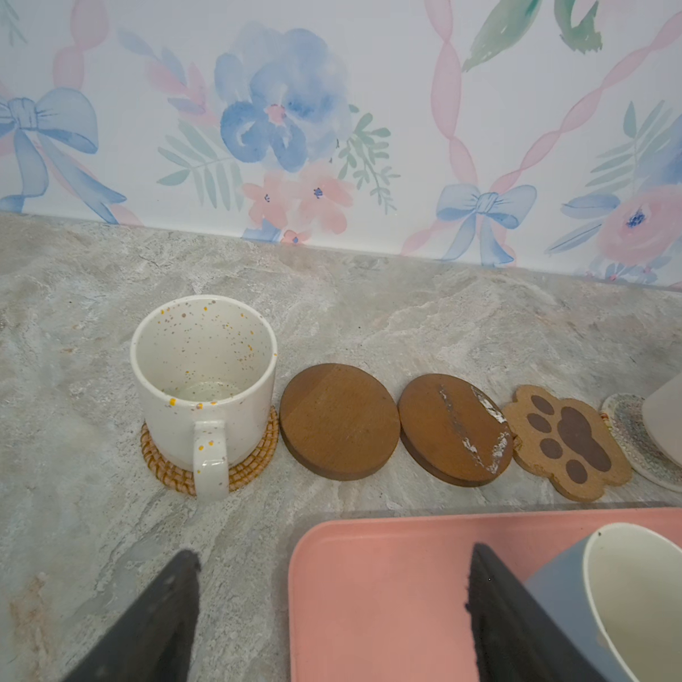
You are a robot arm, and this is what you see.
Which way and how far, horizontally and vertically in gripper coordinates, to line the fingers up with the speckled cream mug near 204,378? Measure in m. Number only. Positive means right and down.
-0.104, 0.079
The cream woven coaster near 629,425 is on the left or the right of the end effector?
right
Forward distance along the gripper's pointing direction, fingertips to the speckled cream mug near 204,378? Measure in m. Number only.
0.212
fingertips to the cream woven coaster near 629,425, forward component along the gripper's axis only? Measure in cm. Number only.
25.6
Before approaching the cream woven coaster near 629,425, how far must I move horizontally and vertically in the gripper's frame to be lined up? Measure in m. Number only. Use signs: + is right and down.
0.313, 0.159
